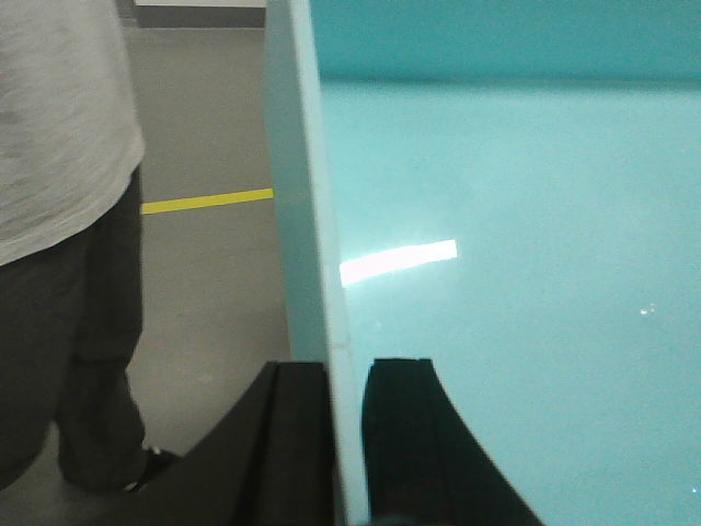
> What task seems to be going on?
The gripper seems to be gripping the edge of a turquoise wall or panel.
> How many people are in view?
One person.
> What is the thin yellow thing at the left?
It is a yellow line on the grey floor.
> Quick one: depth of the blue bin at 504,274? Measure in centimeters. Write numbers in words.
twenty-two centimetres
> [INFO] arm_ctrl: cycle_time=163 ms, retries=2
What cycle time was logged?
The logged cycle time was 163 ms.
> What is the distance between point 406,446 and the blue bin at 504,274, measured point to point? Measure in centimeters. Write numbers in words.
fifteen centimetres
